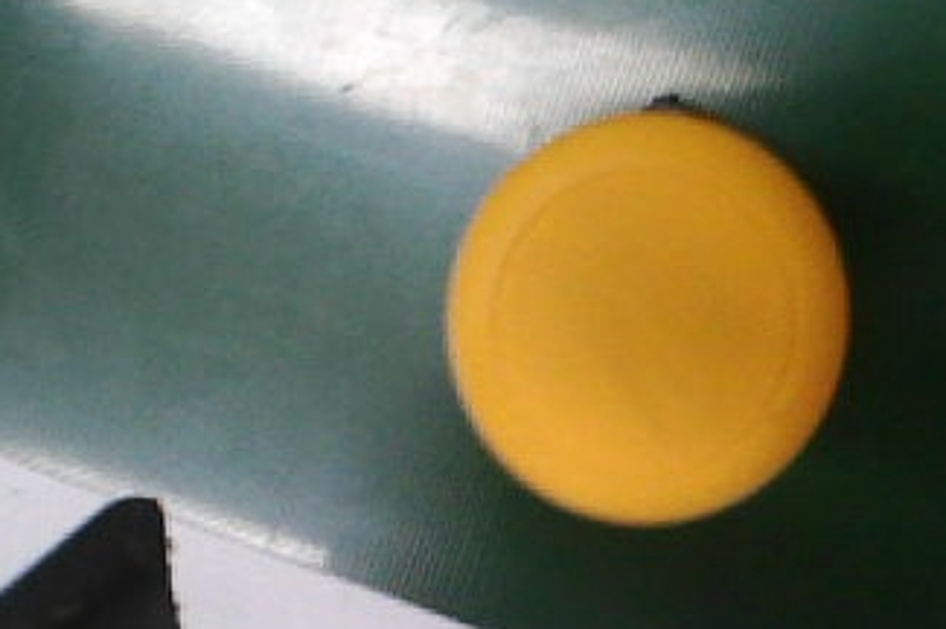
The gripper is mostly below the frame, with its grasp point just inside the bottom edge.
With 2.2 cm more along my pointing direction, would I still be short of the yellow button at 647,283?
yep
